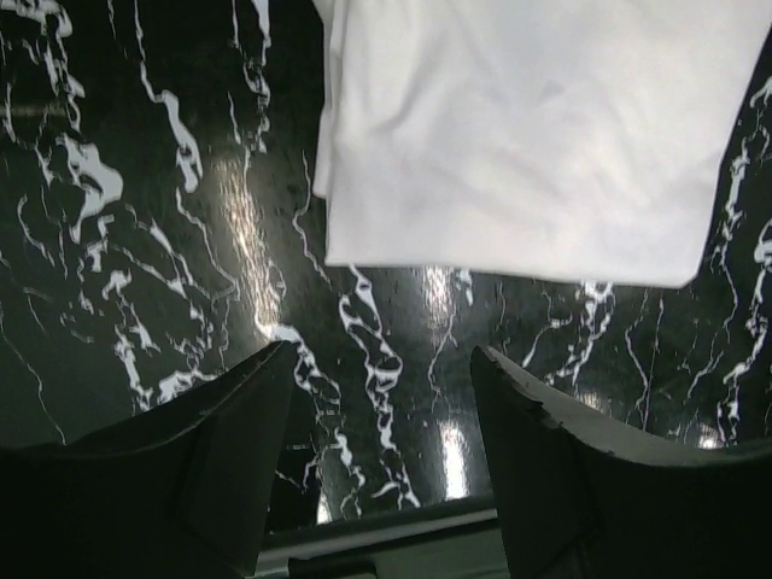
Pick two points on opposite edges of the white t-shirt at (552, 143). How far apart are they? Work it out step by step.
Actual size ≈ 23.2 cm
Endpoints: (319, 143), (727, 143)
Apparent size = 727 − 319 = 408 px
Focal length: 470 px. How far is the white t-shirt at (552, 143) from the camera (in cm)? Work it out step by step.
Depth = focal length × actual size ÷ apparent size = 470 × 23.2 ÷ 408 = 26.7 cm
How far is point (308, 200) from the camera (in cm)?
28.0
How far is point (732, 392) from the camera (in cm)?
37.8
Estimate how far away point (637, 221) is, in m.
0.27
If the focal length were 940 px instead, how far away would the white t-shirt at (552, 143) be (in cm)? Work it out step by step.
Depth = focal length × actual size ÷ apparent size = 940 × 23.2 ÷ 408 = 53.5 cm
